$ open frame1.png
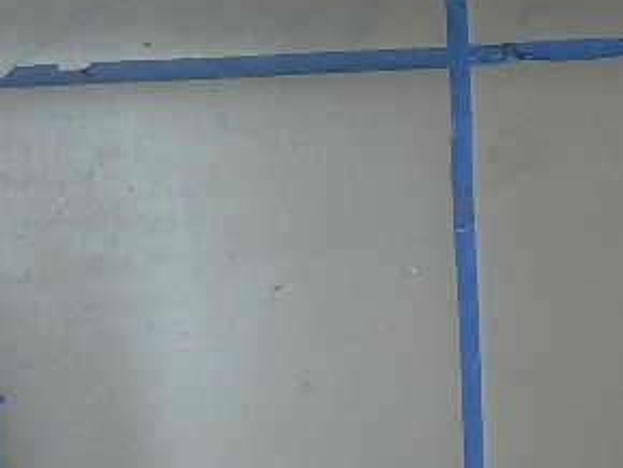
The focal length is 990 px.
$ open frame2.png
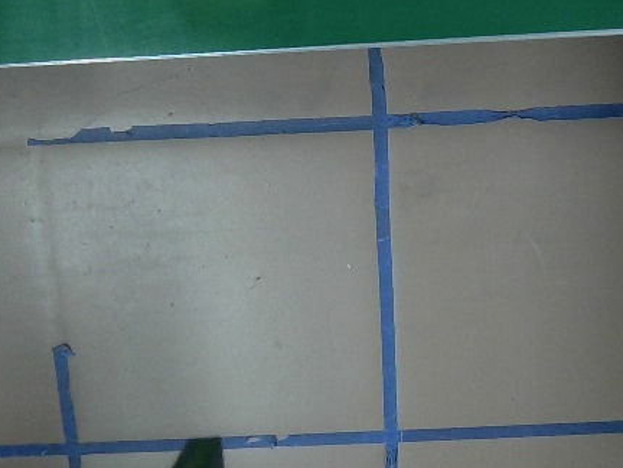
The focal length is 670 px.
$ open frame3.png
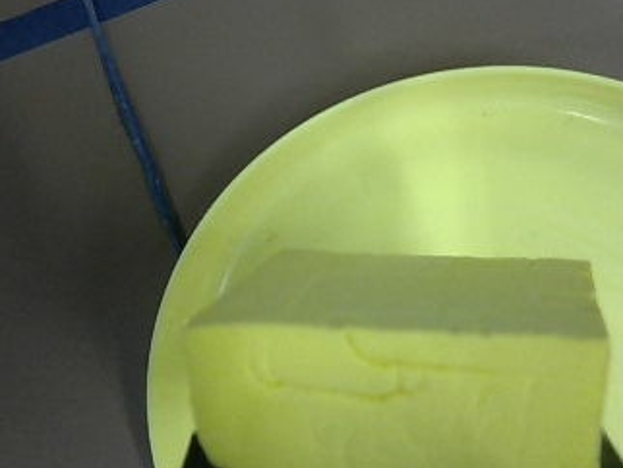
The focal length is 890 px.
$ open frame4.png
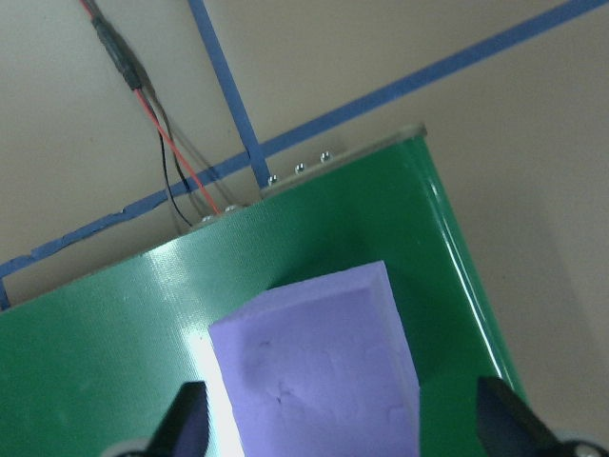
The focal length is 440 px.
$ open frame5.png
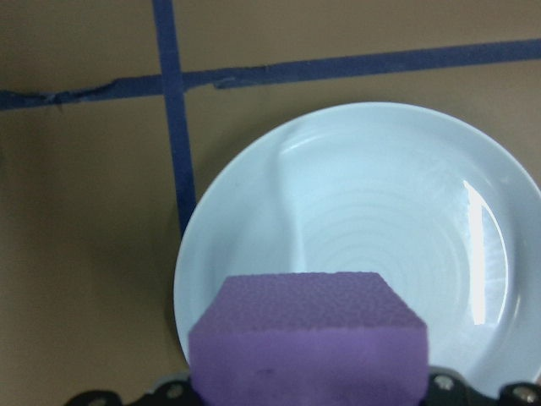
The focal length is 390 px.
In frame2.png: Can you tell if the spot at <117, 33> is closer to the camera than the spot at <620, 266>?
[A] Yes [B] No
[A]
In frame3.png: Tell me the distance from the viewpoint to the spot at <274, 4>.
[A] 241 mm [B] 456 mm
[A]
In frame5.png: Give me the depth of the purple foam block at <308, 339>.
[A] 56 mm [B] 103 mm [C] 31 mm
[B]
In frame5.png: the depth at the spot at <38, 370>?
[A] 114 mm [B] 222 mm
[B]
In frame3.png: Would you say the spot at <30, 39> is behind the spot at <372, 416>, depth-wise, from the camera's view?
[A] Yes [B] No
[A]
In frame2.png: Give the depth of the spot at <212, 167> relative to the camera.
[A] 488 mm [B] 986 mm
[A]
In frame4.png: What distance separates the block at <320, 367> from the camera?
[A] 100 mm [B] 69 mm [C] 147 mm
[C]
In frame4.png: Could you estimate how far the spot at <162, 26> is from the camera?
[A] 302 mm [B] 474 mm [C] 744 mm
[A]
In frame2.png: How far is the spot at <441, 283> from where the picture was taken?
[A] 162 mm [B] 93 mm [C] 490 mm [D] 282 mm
[C]
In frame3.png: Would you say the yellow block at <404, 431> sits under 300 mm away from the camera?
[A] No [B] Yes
[B]
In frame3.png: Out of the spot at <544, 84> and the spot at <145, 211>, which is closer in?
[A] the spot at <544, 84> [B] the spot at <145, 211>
[A]
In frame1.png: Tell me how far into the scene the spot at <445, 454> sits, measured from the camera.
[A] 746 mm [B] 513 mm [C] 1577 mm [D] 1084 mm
[B]
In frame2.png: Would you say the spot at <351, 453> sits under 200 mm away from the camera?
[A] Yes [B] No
[B]
